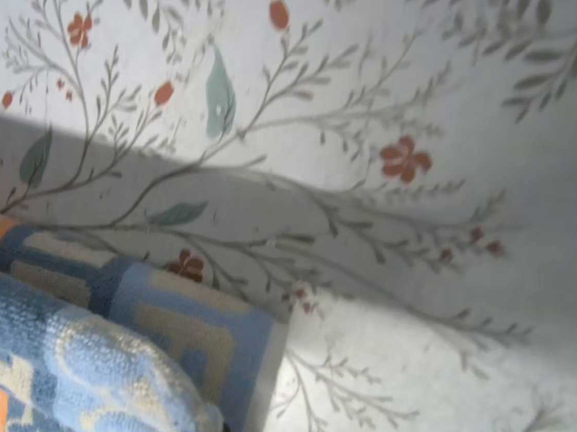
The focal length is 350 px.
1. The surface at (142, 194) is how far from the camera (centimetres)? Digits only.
14.2
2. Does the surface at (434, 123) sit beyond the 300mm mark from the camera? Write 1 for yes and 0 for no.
0
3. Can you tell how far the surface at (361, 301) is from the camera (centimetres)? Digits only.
13.6
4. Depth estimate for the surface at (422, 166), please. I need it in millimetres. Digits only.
129
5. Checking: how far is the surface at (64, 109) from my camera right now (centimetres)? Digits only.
14.3
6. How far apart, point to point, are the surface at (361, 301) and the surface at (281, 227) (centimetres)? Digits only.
3.9
